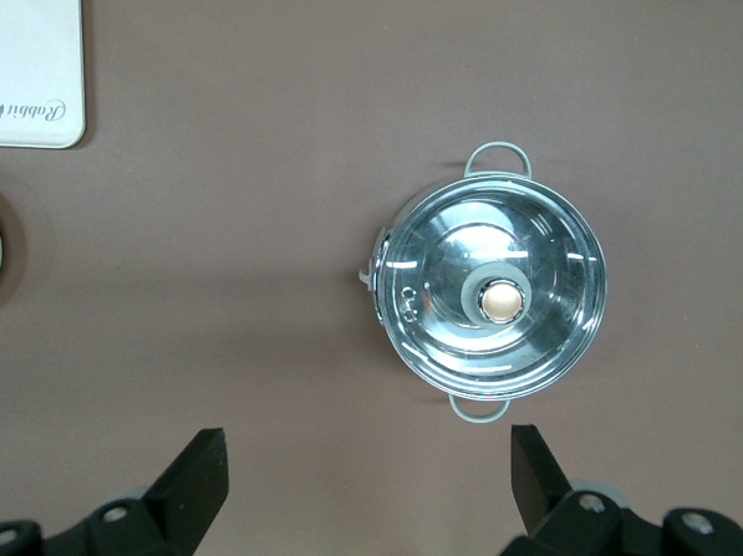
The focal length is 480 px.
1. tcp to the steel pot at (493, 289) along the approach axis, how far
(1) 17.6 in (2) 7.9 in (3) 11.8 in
3
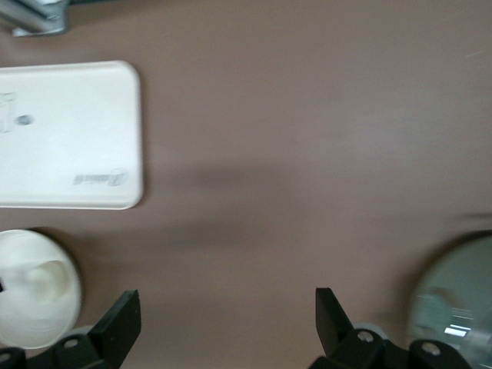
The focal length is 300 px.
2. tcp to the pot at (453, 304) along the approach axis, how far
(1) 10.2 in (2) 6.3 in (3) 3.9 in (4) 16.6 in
2
